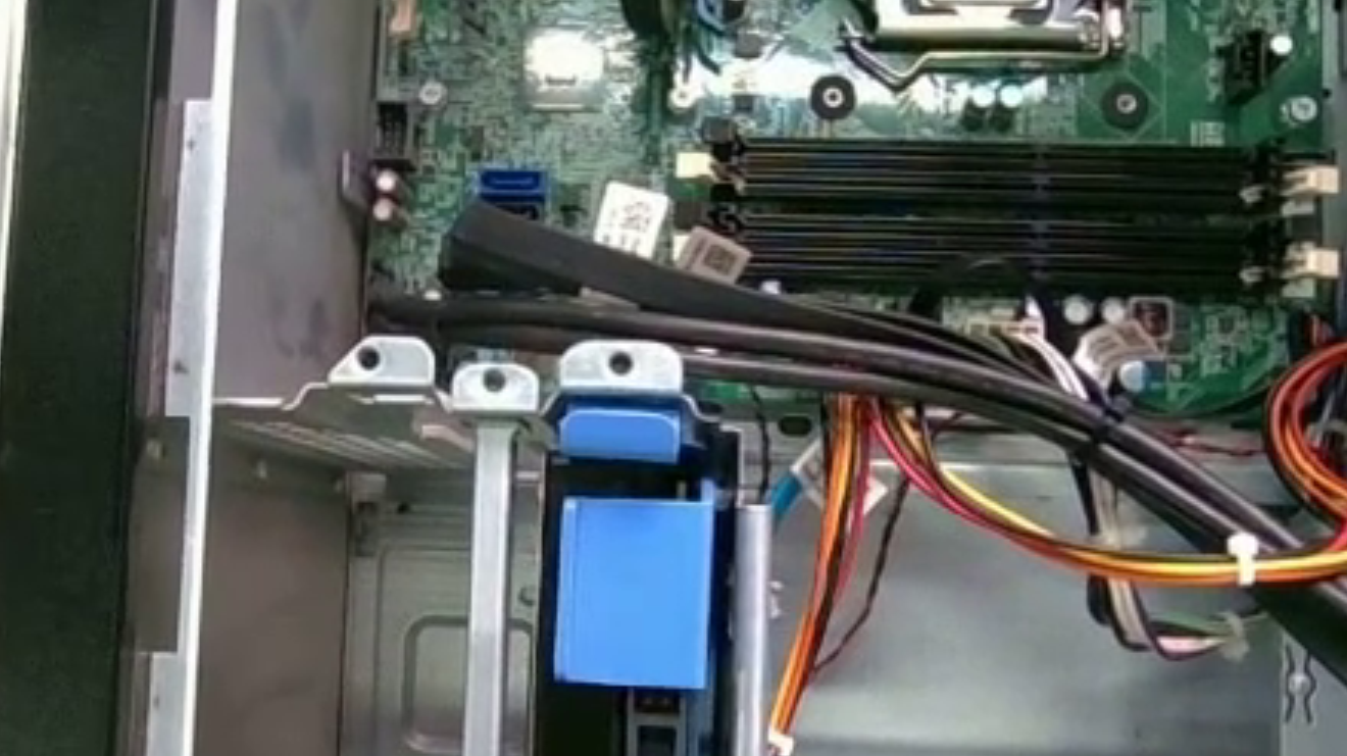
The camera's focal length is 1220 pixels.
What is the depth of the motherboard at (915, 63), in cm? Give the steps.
Physical size ≈ 24.5 cm
Edge pixels: (381, 50), (1327, 74)
Size in the image = √((1327 - 381)² + (74 - 50)²) = 946 px
Distance = focal length × physical size / size in the image = 1220 × 24.5 / 946 = 31.6 cm
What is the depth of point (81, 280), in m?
0.159
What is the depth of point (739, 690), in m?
0.176
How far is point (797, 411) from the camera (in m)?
0.313
